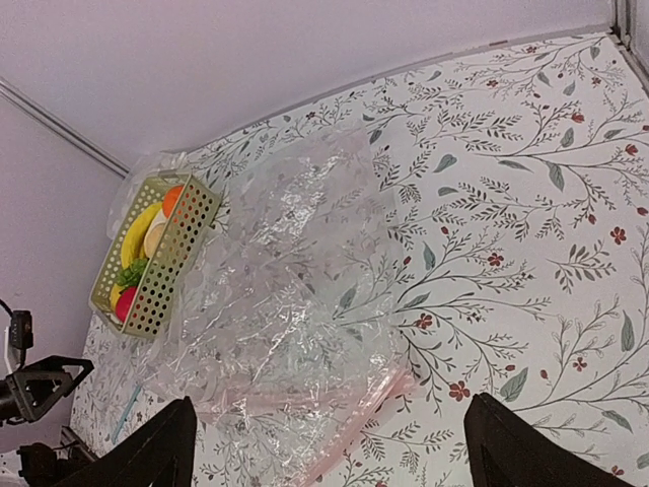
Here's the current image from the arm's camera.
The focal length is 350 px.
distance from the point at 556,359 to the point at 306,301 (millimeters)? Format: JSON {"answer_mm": 273}
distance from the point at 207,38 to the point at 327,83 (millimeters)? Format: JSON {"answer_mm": 227}
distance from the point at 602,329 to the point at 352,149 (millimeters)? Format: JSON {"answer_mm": 376}
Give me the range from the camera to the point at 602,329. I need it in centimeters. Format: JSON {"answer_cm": 22.1}
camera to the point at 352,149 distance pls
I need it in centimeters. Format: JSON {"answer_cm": 46.9}
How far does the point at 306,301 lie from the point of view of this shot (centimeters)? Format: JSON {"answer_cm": 39.9}
